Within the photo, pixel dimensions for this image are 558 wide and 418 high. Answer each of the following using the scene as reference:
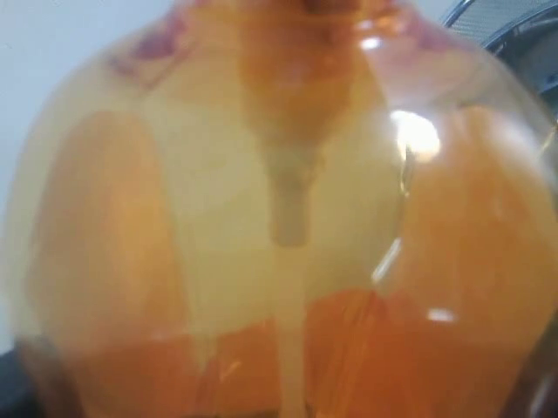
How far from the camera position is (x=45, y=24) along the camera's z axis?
42.5 cm

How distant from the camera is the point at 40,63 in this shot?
16.85 inches

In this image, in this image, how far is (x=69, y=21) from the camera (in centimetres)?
43.2

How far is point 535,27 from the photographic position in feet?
0.729

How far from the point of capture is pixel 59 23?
429 mm
